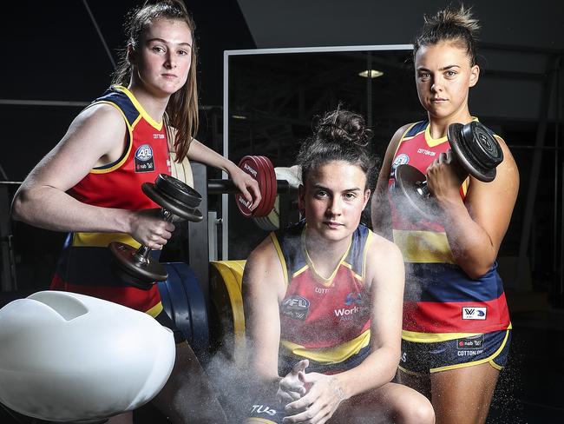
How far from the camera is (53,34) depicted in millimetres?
3047

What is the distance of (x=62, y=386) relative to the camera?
0.62 m

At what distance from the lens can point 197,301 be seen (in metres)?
1.10

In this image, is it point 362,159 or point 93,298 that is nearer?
point 93,298

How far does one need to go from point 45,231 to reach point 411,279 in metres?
1.82

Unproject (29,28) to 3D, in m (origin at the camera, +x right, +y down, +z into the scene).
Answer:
(-1.27, -0.93, 3.02)

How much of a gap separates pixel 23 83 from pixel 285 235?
106 inches

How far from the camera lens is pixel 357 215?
787mm

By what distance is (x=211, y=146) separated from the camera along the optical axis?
3.15m

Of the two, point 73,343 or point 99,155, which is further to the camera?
point 99,155

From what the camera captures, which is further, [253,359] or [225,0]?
[225,0]

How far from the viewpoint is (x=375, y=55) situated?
9.43 ft

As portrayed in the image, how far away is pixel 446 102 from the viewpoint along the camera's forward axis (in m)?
0.81

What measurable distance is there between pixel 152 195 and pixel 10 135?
269 cm

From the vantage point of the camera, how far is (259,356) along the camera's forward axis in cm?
82

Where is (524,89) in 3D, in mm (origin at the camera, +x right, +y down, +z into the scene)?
(1105, -559, 2717)

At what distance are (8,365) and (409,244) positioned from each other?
0.53 metres

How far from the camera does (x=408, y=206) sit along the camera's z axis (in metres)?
0.82

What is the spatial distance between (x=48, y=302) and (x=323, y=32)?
270cm

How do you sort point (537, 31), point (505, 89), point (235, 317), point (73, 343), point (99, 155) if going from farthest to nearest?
point (505, 89) > point (537, 31) > point (235, 317) > point (99, 155) > point (73, 343)

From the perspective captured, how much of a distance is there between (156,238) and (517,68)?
8.22 feet

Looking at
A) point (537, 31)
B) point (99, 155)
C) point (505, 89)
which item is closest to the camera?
point (99, 155)

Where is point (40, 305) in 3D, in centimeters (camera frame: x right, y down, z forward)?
(-26, 10, 65)
